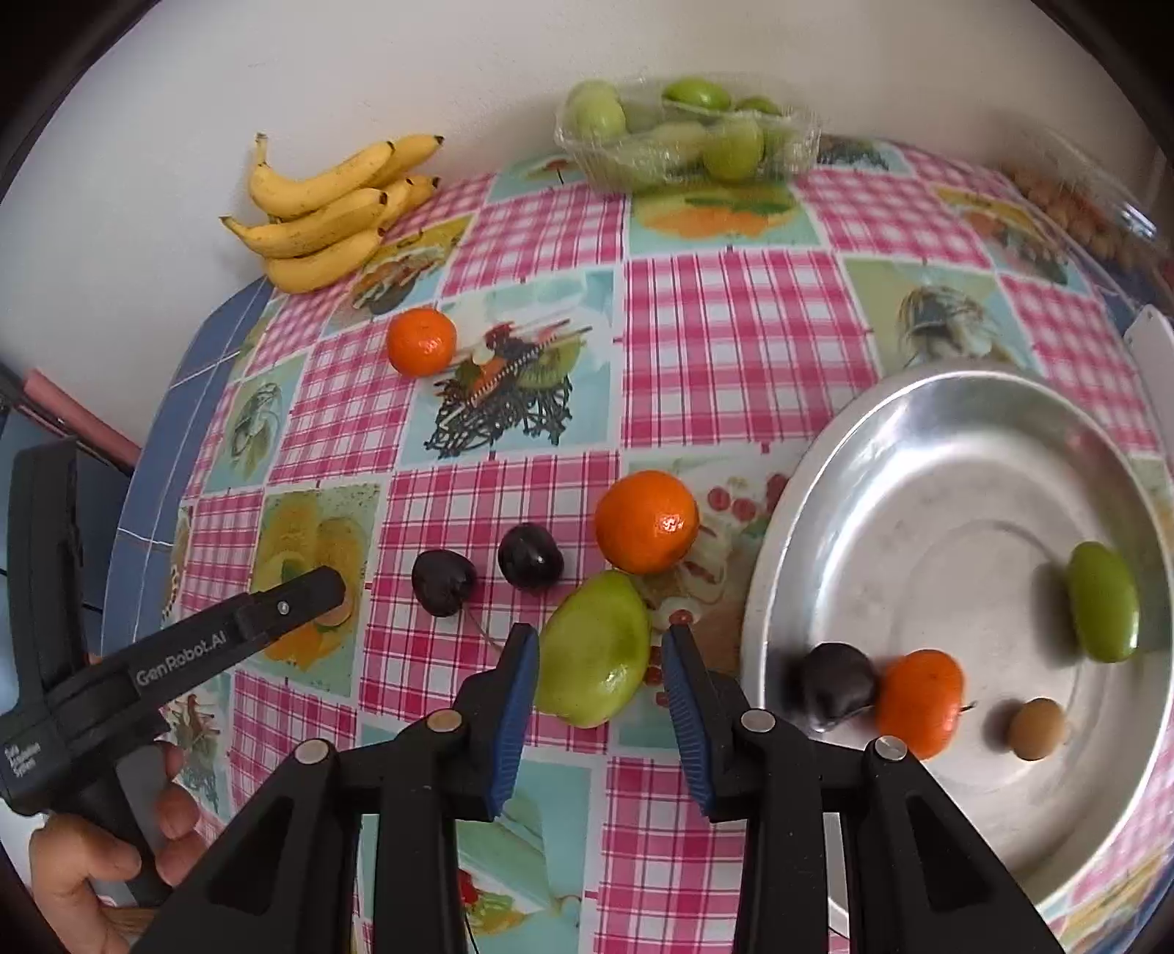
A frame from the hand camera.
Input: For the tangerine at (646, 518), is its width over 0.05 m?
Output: no
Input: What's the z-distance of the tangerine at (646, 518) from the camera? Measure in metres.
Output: approx. 0.146 m
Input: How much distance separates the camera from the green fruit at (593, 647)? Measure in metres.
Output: approx. 0.128 m
